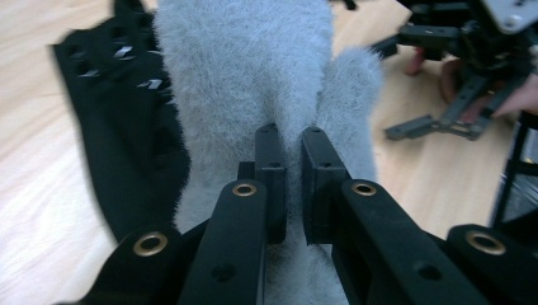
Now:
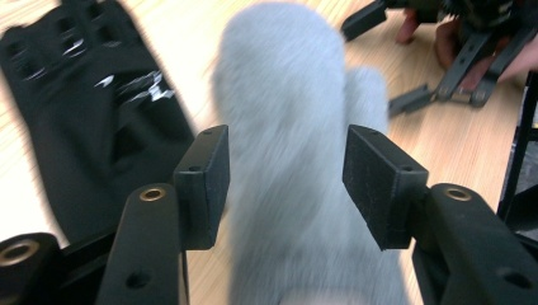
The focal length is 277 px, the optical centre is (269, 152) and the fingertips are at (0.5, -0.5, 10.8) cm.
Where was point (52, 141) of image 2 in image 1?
[101, 136]
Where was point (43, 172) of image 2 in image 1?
[92, 164]
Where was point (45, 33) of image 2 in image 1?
[101, 38]
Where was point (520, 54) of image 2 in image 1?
[512, 96]
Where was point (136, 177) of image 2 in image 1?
[172, 173]
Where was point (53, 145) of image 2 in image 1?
[102, 139]
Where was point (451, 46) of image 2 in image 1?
[453, 82]
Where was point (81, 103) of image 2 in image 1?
[127, 103]
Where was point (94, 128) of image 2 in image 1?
[137, 126]
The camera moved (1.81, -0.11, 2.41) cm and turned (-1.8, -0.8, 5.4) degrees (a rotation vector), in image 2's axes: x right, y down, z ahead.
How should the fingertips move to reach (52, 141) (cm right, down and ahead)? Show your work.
In image 1: (101, 136)
Lens distortion: small
With the camera's turn undone = (101, 136) rotated by (1.8, 0.8, -5.4) degrees = (105, 143)
Shift in x = 105 - 52 = 53 px
Pixels from centre = 105 - 269 = -164 px
Depth = (focal length × move right - pixels from centre × move ahead) / shift = (277 × 1.81 - (-164) × 2.41) / 53 = (501.37 - (-395.24)) / 53 = 896.61 / 53 = 16.9 cm
Right of the camera ≈ -13.4 cm
Down from the camera ≈ -0.7 cm
Offset = (right, down, depth) - fingertips = (-13.4, -0.7, 16.9) - (0.5, -0.5, 10.8) = (-13.9, -0.2, 6.1) cm
Between the fingers? no
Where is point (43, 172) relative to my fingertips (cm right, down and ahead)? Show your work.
In image 1: (92, 164)
Lens distortion: small
With the camera's turn undone = (92, 164) rotated by (1.8, 0.8, -5.4) degrees = (99, 171)
Shift in x = 99 - 43 = 56 px
Pixels from centre = 99 - 269 = -170 px
Depth = (focal length × move right - pixels from centre × move ahead) / shift = (277 × 1.81 - (-170) × 2.41) / 56 = (501.37 - (-409.7)) / 56 = 911.07 / 56 = 16.3 cm
Right of the camera ≈ -13.5 cm
Down from the camera ≈ 1.2 cm
Offset = (right, down, depth) - fingertips = (-13.5, 1.2, 16.3) - (0.5, -0.5, 10.8) = (-14.0, 1.7, 5.5) cm
Between the fingers? no
